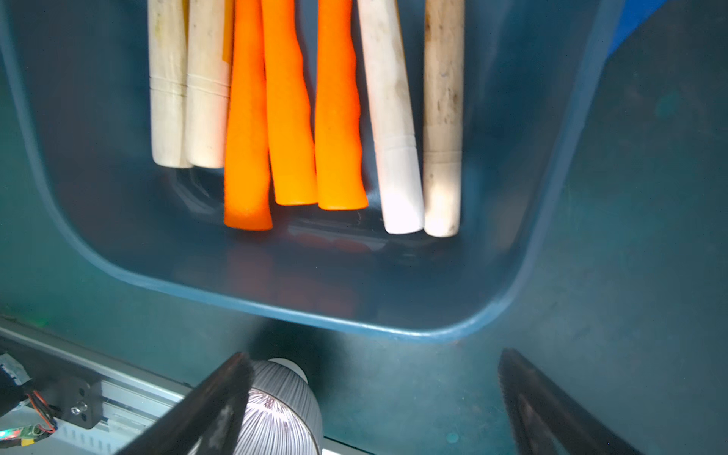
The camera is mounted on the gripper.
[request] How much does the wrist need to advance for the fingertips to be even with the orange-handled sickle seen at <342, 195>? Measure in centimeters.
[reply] 9.1cm
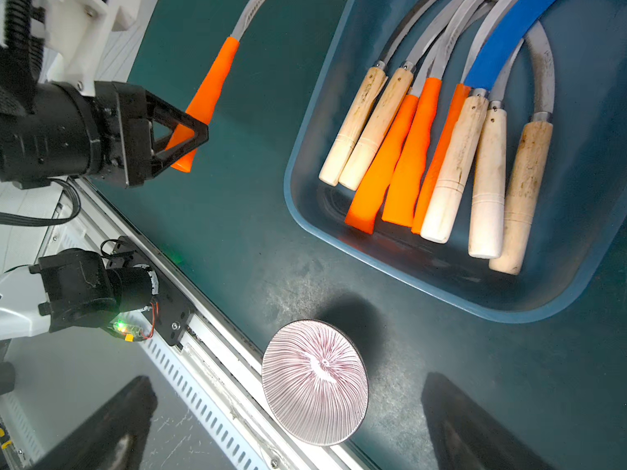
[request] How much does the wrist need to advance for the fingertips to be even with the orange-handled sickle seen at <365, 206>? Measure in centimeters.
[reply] 22.0cm
